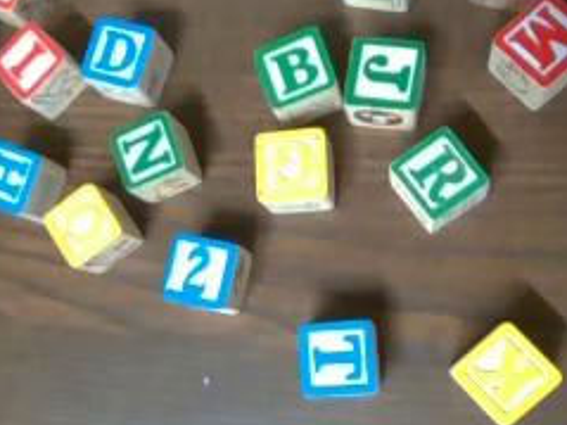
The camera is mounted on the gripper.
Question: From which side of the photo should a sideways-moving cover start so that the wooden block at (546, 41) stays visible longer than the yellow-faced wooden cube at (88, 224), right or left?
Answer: left

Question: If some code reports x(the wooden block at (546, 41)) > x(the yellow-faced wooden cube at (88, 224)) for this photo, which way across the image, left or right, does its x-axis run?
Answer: right

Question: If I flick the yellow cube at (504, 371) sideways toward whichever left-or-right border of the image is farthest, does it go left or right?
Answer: left

